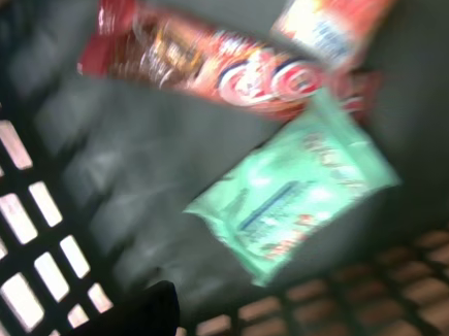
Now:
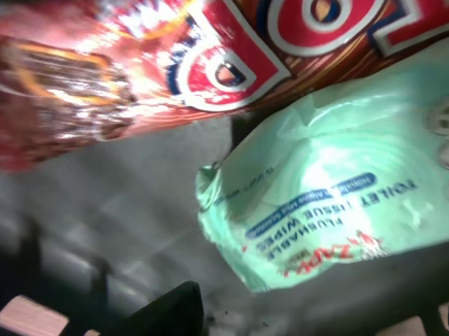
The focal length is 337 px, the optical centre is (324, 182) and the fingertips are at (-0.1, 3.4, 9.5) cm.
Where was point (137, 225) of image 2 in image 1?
[158, 167]
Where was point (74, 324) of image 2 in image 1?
[63, 224]
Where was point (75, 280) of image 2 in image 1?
[78, 194]
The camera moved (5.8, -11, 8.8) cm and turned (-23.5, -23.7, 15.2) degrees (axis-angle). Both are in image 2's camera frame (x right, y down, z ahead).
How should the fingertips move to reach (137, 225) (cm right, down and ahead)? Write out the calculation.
Match in image 1: (158, 167)
Lens distortion: small
Without the rotation = (158, 167) rotated by (23.5, 23.7, -15.2) degrees = (286, 54)
Shift in y = 54 − 225 = -171 px
Pixels from centre = 54 − 182 = -128 px
Depth = (focal length × move down − pixels from centre × move ahead) ÷ shift = (337 × (-11) − (-128) × 8.8) ÷ (-171) = (-3707 − (-1126.4)) ÷ (-171) = -2580.6 ÷ (-171) = 15.1 cm
Right of the camera = (x − centre x) × depth ÷ focal length = (137 − 324) × 15.1 ÷ 337 = -8.4 cm
Down from the camera = (y − centre y) × depth ÷ focal length = (225 − 182) × 15.1 ÷ 337 = 1.9 cm
Offset = (right, down, depth) − fingertips = (-8.4, 1.9, 15.1) − (-0.1, 3.4, 9.5) = (-8.3, -1.5, 5.6) cm
Between the fingers? no
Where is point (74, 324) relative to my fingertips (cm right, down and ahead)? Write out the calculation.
Match in image 1: (63, 224)
Lens distortion: small
Without the rotation = (63, 224) rotated by (23.5, 23.7, -15.2) degrees = (238, 127)
Shift in y = 127 − 324 = -197 px
Pixels from centre = 127 − 182 = -55 px
Depth = (focal length × move down − pixels from centre × move ahead) ÷ shift = (337 × (-11) − (-55) × 8.8) ÷ (-197) = (-3707 − (-484)) ÷ (-197) = -3223 ÷ (-197) = 16.4 cm
Right of the camera ≈ -12.4 cm
Down from the camera ≈ 7.0 cm
Offset = (right, down, depth) − fingertips = (-12.4, 7.0, 16.4) − (-0.1, 3.4, 9.5) = (-12.3, 3.6, 6.9) cm
Between the fingers? no
